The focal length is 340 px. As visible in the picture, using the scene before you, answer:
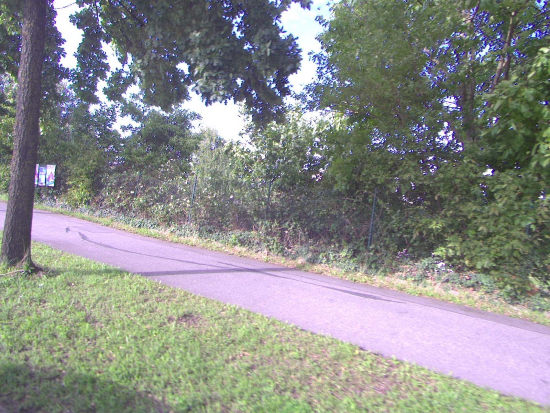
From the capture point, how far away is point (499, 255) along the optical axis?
5979mm

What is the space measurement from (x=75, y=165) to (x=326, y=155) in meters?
9.40

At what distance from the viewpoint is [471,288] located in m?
6.36

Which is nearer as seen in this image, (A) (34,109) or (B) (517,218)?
(A) (34,109)

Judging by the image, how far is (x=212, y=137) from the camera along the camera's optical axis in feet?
159

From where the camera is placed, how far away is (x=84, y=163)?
12.8 metres

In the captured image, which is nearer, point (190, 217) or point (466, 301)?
point (466, 301)

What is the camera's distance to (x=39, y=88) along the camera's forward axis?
4.78 metres

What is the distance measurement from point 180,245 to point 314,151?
16.9ft

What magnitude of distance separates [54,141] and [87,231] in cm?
889

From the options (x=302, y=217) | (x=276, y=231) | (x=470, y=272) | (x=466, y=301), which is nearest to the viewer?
(x=466, y=301)

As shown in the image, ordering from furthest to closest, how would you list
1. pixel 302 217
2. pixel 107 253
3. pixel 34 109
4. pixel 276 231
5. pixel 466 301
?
1. pixel 302 217
2. pixel 276 231
3. pixel 107 253
4. pixel 466 301
5. pixel 34 109

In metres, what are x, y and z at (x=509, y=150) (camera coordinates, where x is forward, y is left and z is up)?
(6.23, -4.21, 0.96)

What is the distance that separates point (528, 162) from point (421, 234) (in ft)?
7.61

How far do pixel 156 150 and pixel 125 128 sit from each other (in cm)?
170

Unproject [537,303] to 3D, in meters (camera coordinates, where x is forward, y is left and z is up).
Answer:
(5.75, -4.38, -1.56)

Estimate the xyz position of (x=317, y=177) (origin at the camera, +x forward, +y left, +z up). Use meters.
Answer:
(10.91, -1.35, 0.87)

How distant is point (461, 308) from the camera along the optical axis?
18.8ft

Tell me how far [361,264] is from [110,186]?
9505 mm

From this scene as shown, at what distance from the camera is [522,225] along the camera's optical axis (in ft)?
19.3

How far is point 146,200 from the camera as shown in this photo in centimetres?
1108

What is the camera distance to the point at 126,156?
13.5 meters

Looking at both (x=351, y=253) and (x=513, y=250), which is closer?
(x=513, y=250)
